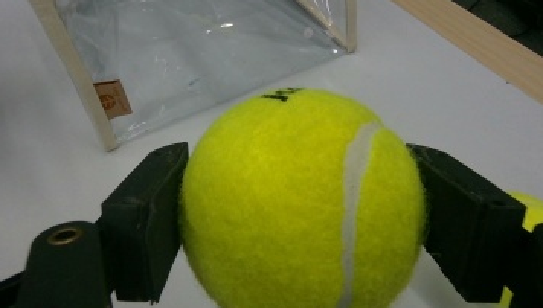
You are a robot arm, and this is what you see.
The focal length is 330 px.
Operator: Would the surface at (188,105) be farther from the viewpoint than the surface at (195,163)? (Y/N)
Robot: Y
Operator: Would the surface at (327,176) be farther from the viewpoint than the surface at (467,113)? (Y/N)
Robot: N
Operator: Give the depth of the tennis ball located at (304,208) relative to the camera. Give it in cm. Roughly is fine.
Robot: 7 cm
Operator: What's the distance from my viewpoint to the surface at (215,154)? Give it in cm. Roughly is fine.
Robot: 8 cm
